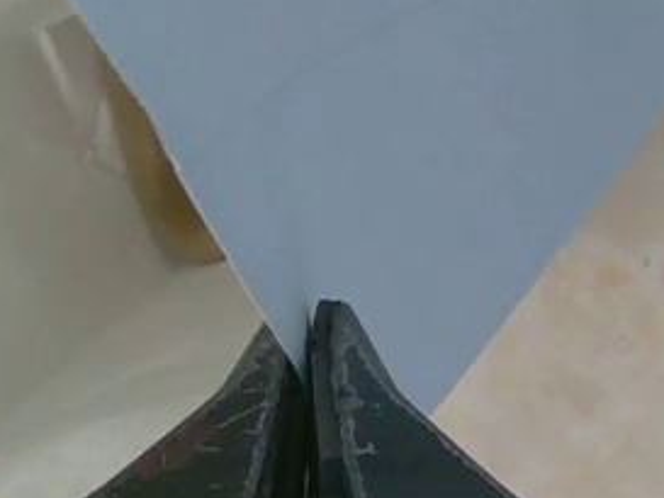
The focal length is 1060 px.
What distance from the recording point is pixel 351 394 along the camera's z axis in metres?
0.107

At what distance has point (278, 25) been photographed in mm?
156

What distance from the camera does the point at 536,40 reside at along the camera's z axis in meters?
0.227

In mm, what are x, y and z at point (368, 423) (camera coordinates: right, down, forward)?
(3, 16, 99)

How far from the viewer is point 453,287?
0.578 ft

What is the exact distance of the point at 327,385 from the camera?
11.2cm

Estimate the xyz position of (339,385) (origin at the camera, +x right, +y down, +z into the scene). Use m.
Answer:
(0.001, 0.014, 0.110)

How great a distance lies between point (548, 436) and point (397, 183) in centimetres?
28.0

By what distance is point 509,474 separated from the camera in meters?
0.435

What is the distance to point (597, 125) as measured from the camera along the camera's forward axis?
0.795 ft

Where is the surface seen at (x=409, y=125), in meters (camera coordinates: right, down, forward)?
(0.013, -0.021, 0.178)

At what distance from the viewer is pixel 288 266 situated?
144mm

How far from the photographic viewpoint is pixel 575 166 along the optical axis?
226 mm
